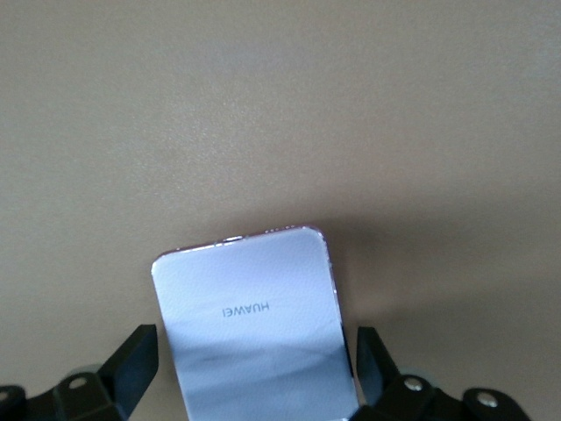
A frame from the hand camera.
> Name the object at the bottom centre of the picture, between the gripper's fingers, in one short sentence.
It is a Huawei smartphone lying face down.
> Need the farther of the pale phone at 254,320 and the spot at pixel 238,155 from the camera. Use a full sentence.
From the camera's viewpoint, the farther of the pale phone at 254,320 and the spot at pixel 238,155 is the spot at pixel 238,155.
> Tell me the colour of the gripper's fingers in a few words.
Black.
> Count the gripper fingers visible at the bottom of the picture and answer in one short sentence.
There are two gripper fingers.
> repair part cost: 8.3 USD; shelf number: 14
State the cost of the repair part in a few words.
8.3 USD
